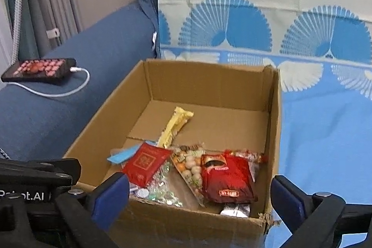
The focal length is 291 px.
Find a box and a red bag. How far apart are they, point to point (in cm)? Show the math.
Box: at (164, 211), depth ≈ 30.2 cm
Red bag: at (227, 180), depth ≈ 40.6 cm
Gap in the image plane ≈ 8.0 cm
Depth gap = 40.6 − 30.2 = 10.4 cm
Straight-line distance = √(gap in the image plane² + depth gap²) = √(8.0² + 10.4²) = 13.1 cm
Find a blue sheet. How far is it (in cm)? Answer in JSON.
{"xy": [338, 180], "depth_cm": 45.5}
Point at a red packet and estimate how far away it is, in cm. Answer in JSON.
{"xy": [145, 163], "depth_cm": 44.5}
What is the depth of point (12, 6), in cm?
84.8
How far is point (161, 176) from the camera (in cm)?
44.6
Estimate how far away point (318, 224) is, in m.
0.072
